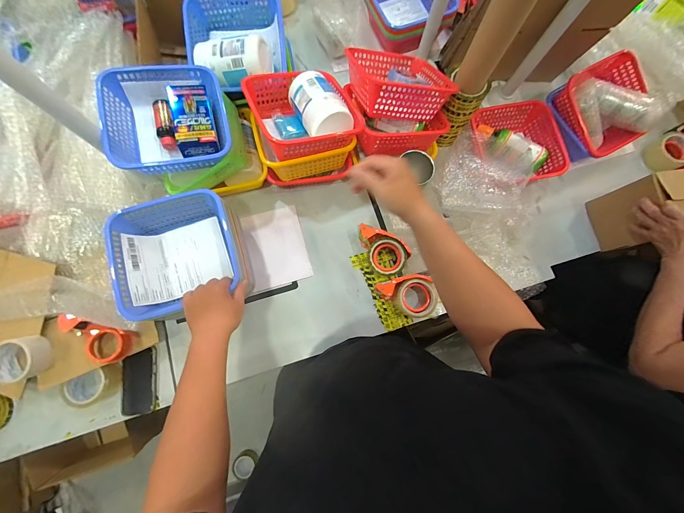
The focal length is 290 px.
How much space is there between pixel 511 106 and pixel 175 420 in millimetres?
1085

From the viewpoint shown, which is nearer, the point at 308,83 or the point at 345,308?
the point at 308,83

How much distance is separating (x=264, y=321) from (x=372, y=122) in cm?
58.6

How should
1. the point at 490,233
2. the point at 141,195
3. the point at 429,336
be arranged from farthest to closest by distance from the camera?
the point at 429,336 → the point at 490,233 → the point at 141,195

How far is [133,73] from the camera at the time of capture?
601 mm

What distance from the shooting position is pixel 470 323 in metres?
0.431

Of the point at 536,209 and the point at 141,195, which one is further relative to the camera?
the point at 536,209

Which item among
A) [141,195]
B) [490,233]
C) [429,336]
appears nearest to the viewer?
[141,195]

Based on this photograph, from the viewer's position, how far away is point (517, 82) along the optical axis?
0.819m

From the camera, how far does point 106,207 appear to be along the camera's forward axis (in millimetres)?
658

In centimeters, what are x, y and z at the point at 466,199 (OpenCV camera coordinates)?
(31.5, -14.5, 73.5)

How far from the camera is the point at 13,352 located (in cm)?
63.2

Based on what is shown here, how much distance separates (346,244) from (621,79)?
0.904 m

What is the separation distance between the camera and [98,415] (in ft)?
2.244

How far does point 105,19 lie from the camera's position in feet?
2.314

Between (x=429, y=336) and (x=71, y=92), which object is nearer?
(x=71, y=92)

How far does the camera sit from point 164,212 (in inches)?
24.25

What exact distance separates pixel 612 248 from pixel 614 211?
10.0cm

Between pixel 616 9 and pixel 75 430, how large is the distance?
1.624 meters

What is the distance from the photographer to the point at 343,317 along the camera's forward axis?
745 mm

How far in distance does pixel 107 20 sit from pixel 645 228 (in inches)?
52.94

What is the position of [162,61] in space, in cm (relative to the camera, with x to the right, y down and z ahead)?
(-51.2, -55.6, 82.7)

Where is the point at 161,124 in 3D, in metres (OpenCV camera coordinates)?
(-0.385, -0.282, 0.619)
